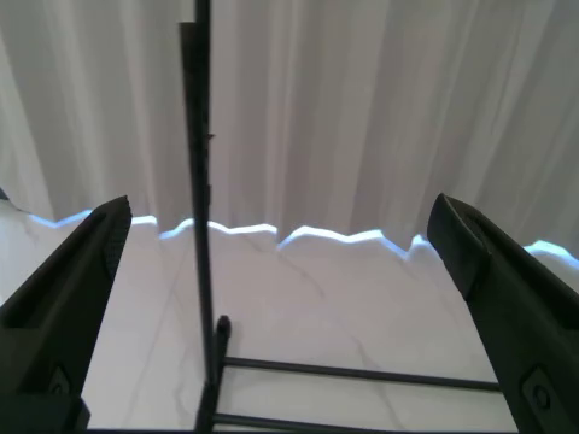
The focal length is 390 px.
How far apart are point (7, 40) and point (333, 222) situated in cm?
114.4

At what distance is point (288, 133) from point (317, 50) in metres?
0.242

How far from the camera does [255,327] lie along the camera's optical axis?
1035mm

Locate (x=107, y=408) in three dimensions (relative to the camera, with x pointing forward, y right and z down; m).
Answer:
(0.795, -0.388, 0.410)

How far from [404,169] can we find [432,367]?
0.588 metres

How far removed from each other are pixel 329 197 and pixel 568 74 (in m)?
0.721

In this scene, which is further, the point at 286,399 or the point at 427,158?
the point at 427,158

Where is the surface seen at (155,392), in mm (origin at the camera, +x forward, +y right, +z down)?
(840, -299, 391)

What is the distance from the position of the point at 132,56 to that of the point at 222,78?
0.263m

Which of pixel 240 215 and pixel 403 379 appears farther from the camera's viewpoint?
pixel 240 215

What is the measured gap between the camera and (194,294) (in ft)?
3.622

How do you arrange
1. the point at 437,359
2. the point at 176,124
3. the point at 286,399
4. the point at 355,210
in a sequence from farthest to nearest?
the point at 355,210 → the point at 176,124 → the point at 437,359 → the point at 286,399

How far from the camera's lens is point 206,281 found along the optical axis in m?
0.588

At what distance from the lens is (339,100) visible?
1.167 metres

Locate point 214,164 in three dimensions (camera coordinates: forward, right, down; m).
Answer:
(1.258, -0.246, -0.171)

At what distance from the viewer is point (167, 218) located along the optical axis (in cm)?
133.2

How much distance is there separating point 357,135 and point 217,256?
579 millimetres

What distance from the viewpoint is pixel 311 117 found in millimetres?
1189

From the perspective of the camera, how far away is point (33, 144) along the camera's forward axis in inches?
46.28

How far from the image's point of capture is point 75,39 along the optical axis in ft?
3.418

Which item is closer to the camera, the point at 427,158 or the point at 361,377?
the point at 361,377

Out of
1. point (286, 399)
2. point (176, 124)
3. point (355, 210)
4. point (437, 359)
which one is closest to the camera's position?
point (286, 399)

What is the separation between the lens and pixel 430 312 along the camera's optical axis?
1.145 meters
